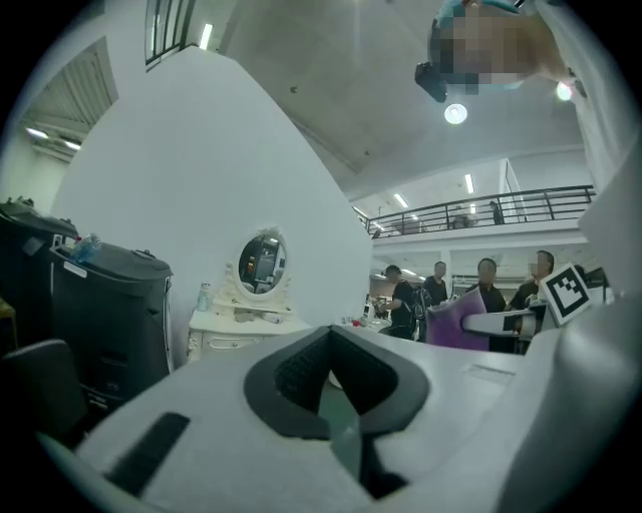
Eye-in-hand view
How far away from the viewer does the spot at (392, 278) sit?
6.7 feet.
Determine whether the spot at (236, 189) is positioned at a distance of less than 9 feet from the camera. Write 1 for yes and 0 for no.
1
Distance of the spot at (364, 115) relative to the spot at (377, 265)?
15.6 feet.
distance the spot at (392, 278) and the spot at (236, 189)
7.1 feet.
Please report the distance between the lens and the spot at (377, 265).
16.7 feet.
Let me know the depth of the spot at (337, 301).
6.6 feet.
The spot at (364, 115) or the spot at (386, 199): which one is nearer the camera?
The spot at (364, 115).
Work out how far the spot at (386, 199) is from the spot at (337, 301).
16.8 feet.
